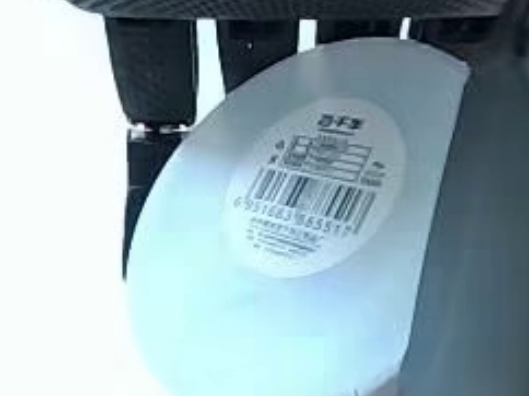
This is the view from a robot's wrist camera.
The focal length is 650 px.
**0.07 meters of clearance, enough for the barcode sticker at (313, 189)? Return a boolean.**
True

**From this vantage point, how far off is the barcode sticker at (313, 189) (metres)? No need to be exact. Number only.**
0.10

